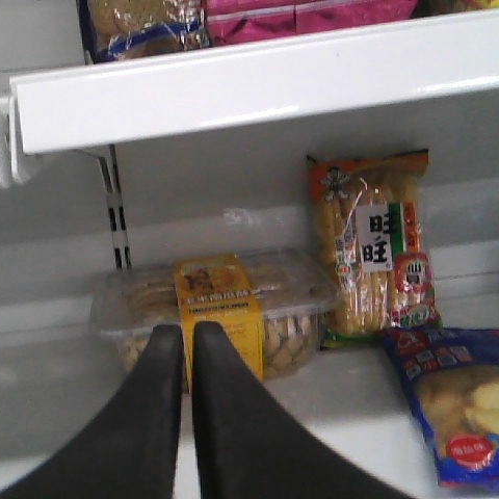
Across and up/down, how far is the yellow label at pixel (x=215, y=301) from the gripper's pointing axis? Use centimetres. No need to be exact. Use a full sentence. Aligning the claw with the yellow label at pixel (x=215, y=301) in the gripper frame takes 3 centimetres to the right and 16 centimetres down.
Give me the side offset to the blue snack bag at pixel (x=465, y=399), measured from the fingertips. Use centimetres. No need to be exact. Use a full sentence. The left-right offset of the blue snack bag at pixel (x=465, y=399) with respect to the end effector is 22 centimetres to the right.
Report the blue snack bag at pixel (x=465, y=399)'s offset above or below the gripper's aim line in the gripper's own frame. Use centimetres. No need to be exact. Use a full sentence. The TCP, moving up or down in the gripper frame to center on the blue snack bag at pixel (x=465, y=399), needs to go 20 centimetres down.
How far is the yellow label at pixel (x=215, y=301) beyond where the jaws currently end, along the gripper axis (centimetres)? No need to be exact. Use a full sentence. The axial distance from the jaws to the yellow label at pixel (x=215, y=301) is 33 centimetres.
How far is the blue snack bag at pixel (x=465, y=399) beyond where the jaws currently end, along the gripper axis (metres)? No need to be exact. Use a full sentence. Along the gripper's pointing direction, the blue snack bag at pixel (x=465, y=399) lies ahead of the fingertips by 0.23 metres.
